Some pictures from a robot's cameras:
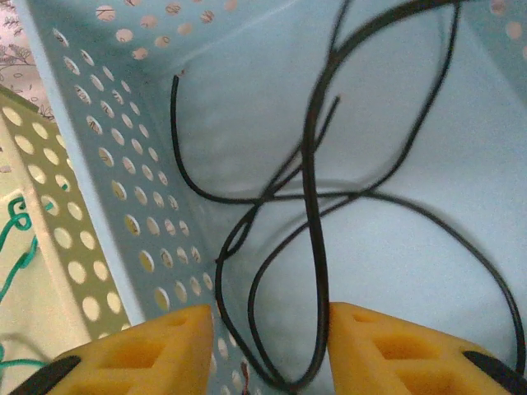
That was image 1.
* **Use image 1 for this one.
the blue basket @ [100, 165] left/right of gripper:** left
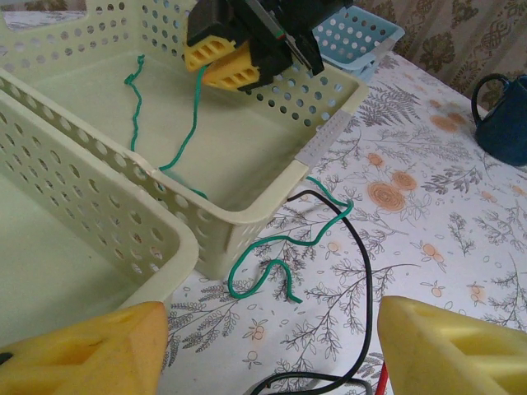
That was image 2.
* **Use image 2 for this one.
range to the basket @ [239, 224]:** 15.3 centimetres
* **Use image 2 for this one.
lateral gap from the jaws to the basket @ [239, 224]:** left 1.5 centimetres
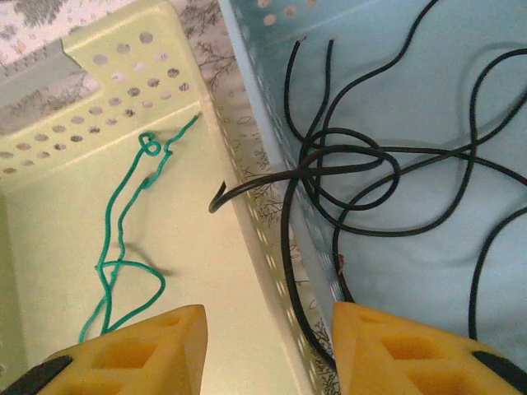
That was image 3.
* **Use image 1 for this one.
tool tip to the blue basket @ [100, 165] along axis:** 4.5 centimetres
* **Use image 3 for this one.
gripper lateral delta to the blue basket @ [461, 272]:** right 11.0 centimetres
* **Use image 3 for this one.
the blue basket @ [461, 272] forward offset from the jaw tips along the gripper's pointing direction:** 7.5 centimetres
